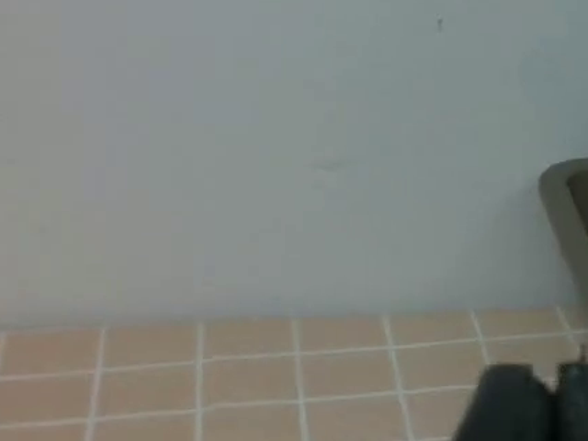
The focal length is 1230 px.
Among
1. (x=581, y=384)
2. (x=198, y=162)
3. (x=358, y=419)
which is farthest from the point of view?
(x=198, y=162)

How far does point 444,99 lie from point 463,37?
3.5 cm

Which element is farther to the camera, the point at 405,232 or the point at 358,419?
the point at 405,232

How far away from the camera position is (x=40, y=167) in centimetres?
64.9

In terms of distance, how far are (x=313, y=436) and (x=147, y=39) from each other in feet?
0.673

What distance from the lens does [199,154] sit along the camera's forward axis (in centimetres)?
64.5

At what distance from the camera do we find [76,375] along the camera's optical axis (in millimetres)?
644

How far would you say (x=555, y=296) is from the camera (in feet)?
2.243

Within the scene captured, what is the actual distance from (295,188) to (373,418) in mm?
130

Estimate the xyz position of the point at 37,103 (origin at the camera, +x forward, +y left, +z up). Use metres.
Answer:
(0.633, 0.122, 0.058)

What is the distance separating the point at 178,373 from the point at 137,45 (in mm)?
162

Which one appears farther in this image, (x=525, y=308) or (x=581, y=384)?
(x=525, y=308)

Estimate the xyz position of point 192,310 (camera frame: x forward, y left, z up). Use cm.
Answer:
(68.9, 5.3, -4.8)

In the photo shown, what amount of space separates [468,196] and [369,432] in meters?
0.143

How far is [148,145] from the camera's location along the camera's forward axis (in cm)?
64.3

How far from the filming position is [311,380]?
2.054ft

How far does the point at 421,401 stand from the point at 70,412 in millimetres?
163

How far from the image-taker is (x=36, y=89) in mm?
630

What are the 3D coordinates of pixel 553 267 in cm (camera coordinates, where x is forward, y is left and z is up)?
(67.4, -14.2, -2.7)

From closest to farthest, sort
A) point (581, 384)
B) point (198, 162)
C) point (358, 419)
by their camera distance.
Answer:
point (581, 384)
point (358, 419)
point (198, 162)

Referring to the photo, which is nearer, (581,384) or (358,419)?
(581,384)

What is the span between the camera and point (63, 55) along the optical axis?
2.036 feet

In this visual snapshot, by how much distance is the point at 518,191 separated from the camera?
25.74 inches
